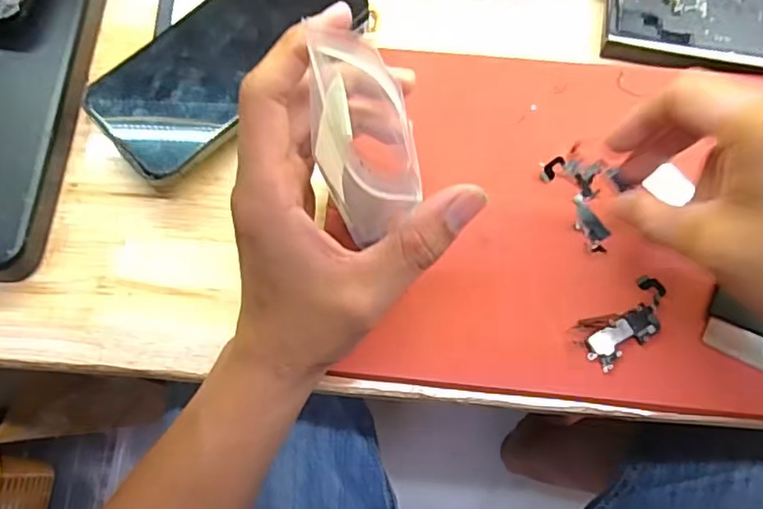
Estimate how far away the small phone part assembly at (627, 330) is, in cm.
30.4
